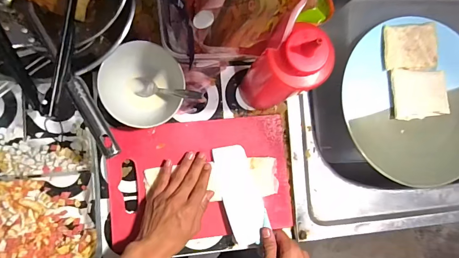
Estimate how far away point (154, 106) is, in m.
0.429
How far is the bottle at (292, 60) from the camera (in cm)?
40.1
